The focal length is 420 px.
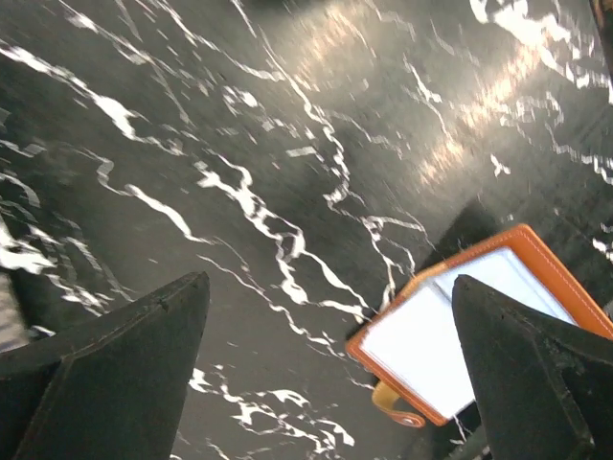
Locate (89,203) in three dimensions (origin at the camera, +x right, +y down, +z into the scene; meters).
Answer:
(-0.131, -0.016, 0.259)

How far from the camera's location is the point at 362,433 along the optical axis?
311 millimetres

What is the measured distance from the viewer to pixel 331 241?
261 millimetres

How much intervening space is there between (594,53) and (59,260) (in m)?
0.342

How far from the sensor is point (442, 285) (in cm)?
25.4

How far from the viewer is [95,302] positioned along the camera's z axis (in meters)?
0.282

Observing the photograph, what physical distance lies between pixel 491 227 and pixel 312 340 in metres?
0.140

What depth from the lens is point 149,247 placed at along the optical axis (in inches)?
10.52

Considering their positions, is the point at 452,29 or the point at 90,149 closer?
the point at 452,29

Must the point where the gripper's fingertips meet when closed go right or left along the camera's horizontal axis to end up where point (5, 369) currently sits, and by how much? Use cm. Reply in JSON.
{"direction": "left", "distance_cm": 5.5}

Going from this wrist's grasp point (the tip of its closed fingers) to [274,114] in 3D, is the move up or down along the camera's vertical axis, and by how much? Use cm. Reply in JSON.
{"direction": "up", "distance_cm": 8.5}

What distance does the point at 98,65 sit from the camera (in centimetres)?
23.3

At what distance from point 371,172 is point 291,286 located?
8.9 cm

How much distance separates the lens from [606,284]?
26.4 centimetres

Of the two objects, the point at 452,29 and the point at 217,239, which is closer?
the point at 452,29

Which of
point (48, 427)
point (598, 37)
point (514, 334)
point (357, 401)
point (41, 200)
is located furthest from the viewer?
point (357, 401)

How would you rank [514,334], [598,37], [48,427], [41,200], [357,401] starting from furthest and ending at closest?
[357,401] → [41,200] → [598,37] → [514,334] → [48,427]

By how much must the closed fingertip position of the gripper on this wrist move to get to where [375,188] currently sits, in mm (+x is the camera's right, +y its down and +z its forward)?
(34, -44, 99)

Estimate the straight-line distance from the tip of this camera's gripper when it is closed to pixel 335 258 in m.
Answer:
0.116

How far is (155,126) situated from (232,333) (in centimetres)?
14.2

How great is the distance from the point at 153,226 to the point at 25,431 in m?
0.206

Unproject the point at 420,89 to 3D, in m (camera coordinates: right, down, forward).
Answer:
(0.065, -0.079, 0.229)

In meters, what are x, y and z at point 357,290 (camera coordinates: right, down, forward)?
(0.034, 0.040, 0.271)

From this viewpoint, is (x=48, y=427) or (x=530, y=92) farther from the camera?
(x=530, y=92)

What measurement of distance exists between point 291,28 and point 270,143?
6.2 centimetres

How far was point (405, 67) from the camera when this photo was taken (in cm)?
22.6

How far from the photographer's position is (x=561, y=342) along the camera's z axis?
79 mm
